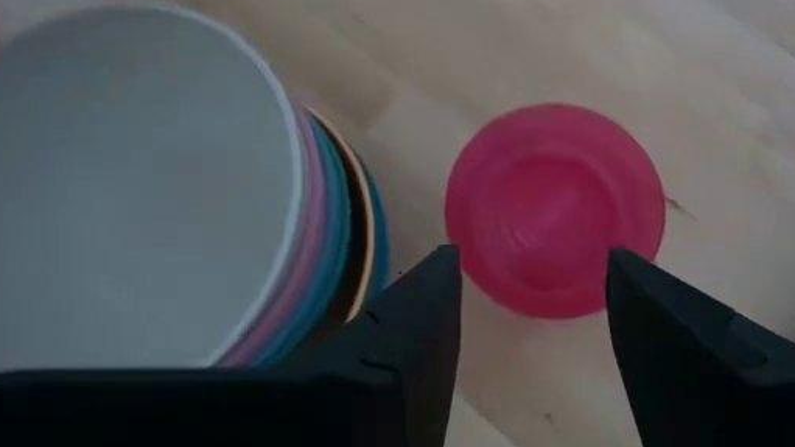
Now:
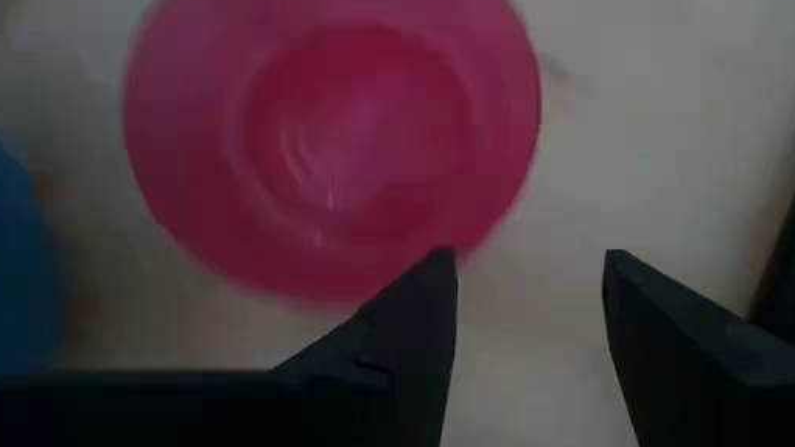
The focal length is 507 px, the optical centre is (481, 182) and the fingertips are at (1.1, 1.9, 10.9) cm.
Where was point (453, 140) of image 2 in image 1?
[604, 235]
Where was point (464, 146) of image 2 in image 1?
[610, 240]
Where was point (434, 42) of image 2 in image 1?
[603, 177]
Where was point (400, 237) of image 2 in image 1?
[559, 286]
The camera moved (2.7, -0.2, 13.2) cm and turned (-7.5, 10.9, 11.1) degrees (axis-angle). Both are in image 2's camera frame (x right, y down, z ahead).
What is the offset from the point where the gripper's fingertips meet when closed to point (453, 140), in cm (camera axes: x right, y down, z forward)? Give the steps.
Same point in image 1: (604, 235)
Lens distortion: small
With the camera's turn undone = (604, 235) rotated by (7.5, -10.9, -11.1) degrees = (507, 153)
Parallax in x = 507 - 453 = 54 px
Pixels from centre = 507 - 481 = 26 px
Depth = (focal length · move right - pixels from centre · move ahead) / parallax = (507 · 2.7 - 26 · 13.2) / 54 = (1368.9 - 343.2) / 54 = 1025.7 / 54 = 19.0 cm
Right of the camera = (x - centre x) · depth / focal length = (453 - 481) · 19.0 / 507 = -1.0 cm
Down from the camera = (y - centre y) · depth / focal length = (140 - 182) · 19.0 / 507 = -1.6 cm
From the fingertips = (right, down, depth) - fingertips = (-1.0, -1.6, 19.0) - (1.1, 1.9, 10.9) = (-2.1, -3.5, 8.1) cm
If I closed now, would that point be between the fingertips? no
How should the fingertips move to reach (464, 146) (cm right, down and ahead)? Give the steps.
Same point in image 1: (610, 240)
Lens distortion: small
With the camera's turn undone = (610, 240) rotated by (7.5, -10.9, -11.1) degrees = (513, 157)
Parallax in x = 513 - 464 = 49 px
Pixels from centre = 513 - 481 = 32 px
Depth = (focal length · move right - pixels from centre · move ahead) / parallax = (507 · 2.7 - 32 · 13.2) / 49 = (1368.9 - 422.4) / 49 = 946.5 / 49 = 19.3 cm
Right of the camera = (x - centre x) · depth / focal length = (464 - 481) · 19.3 / 507 = -0.6 cm
Down from the camera = (y - centre y) · depth / focal length = (146 - 182) · 19.3 / 507 = -1.4 cm
From the fingertips = (right, down, depth) - fingertips = (-0.6, -1.4, 19.3) - (1.1, 1.9, 10.9) = (-1.7, -3.3, 8.4) cm
If I closed now, would that point be between the fingertips? no
